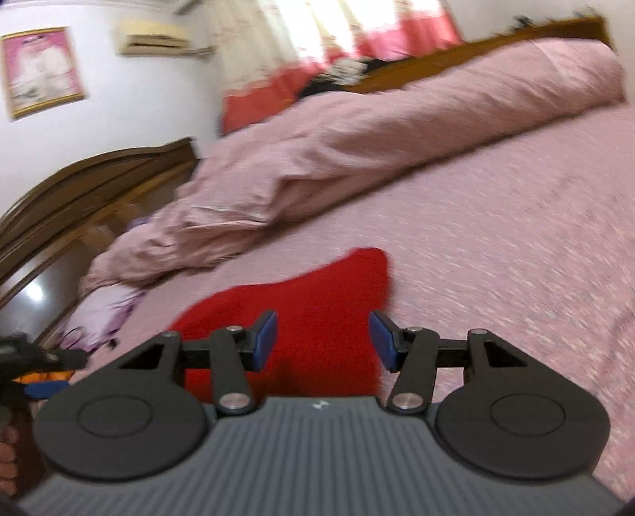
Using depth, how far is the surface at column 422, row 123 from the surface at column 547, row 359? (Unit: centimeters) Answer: 51 centimetres
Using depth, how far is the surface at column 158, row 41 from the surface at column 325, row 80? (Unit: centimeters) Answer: 149 centimetres
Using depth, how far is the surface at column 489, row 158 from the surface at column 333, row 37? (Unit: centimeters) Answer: 250 centimetres
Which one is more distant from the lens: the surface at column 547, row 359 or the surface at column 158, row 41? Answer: the surface at column 158, row 41
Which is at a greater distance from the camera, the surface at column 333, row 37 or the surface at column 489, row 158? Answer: the surface at column 333, row 37
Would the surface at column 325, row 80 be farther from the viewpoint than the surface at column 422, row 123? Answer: yes
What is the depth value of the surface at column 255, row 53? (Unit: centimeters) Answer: 228 centimetres
